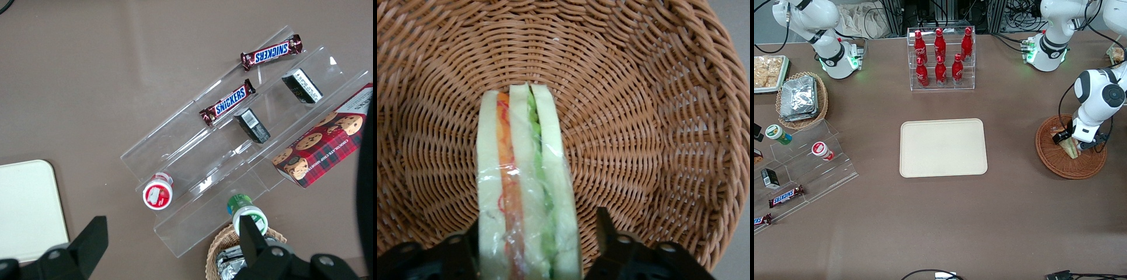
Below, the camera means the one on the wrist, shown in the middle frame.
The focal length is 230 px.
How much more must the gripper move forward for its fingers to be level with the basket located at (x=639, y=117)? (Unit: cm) 3 cm
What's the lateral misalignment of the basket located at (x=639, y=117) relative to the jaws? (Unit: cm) 7 cm to the right
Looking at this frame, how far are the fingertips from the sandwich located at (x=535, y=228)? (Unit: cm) 6 cm
